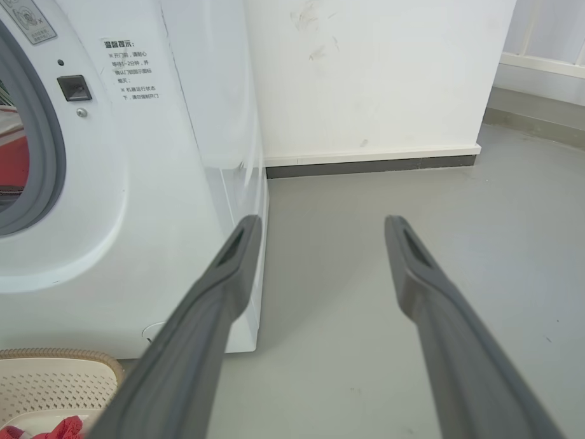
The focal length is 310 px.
Considering the gripper fingers open to 85mm, is the printed notice too wide to fit between them? Return a boolean. false
To get the printed notice to the basket at column 27, row 387, which way does it have to go in the frame: down or up? down
Which horizontal direction in the frame leads the printed notice to the basket at column 27, row 387? left
Can you tell me if the dark baseboard at column 447, row 161 is right or left of the printed notice in this shot? right
Depth from the camera, the printed notice as reference: is the basket at column 27, row 387 closer or farther? farther
Against the dark baseboard at column 447, row 161, is the basket at column 27, row 387 farther from or nearer to the camera? Reply farther or closer. closer
Up or down in the image: which way must the basket at column 27, row 387 move to reach the dark baseboard at column 447, row 161? up
